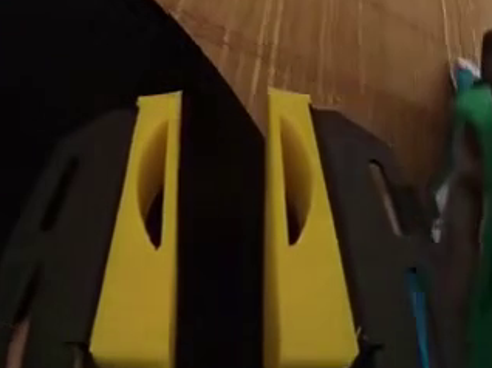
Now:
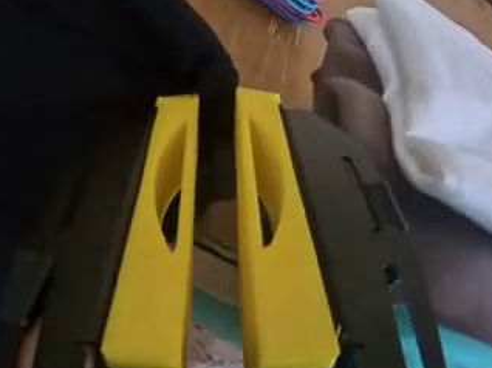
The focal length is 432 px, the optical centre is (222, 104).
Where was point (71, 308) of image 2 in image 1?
on the gripper
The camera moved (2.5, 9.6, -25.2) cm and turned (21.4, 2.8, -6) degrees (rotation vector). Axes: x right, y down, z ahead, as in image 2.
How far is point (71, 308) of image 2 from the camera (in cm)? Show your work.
Same point in image 1: it moves with the camera, so can't triangulate
Depth ≈ 6.4 cm
